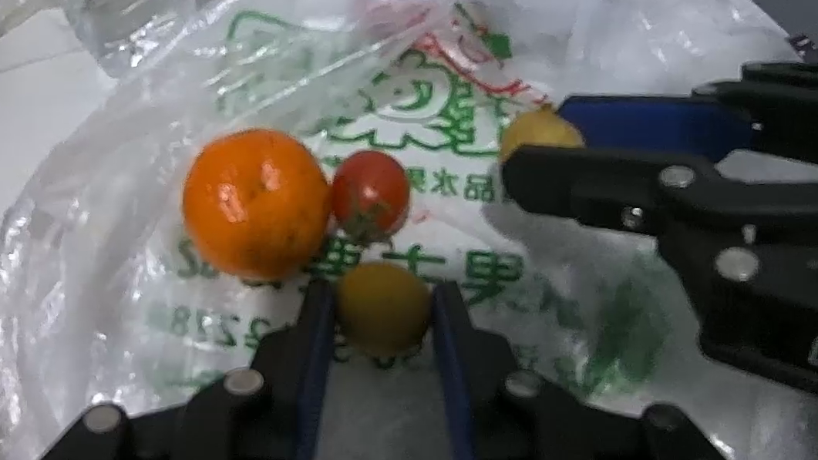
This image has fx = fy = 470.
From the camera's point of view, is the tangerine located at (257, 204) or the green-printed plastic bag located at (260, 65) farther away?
The green-printed plastic bag
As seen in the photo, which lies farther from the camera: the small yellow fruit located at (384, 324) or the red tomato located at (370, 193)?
The red tomato
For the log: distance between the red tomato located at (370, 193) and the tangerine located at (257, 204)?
3.5 centimetres
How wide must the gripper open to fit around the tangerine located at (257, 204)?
4.2 centimetres
